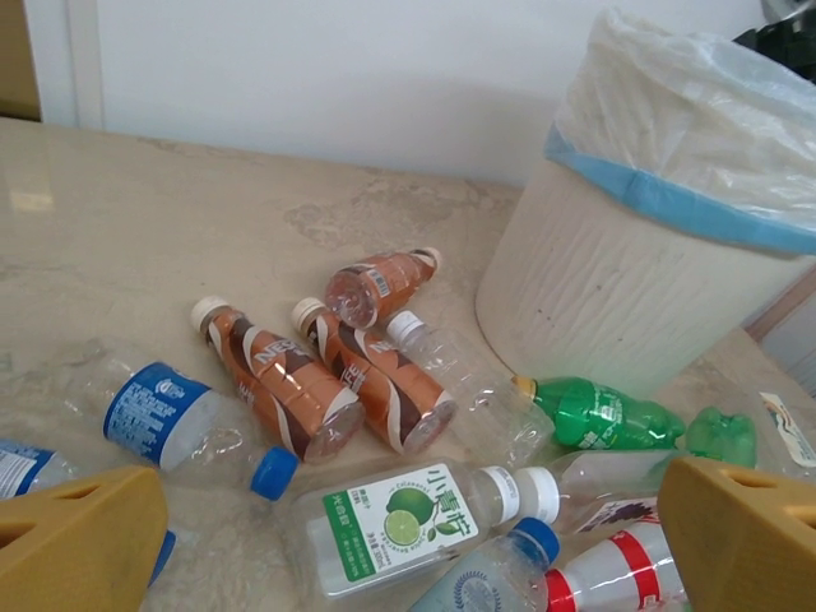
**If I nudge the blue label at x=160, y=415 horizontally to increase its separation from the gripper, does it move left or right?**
left

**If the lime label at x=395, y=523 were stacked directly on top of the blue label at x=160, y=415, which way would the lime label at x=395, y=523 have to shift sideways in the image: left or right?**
left

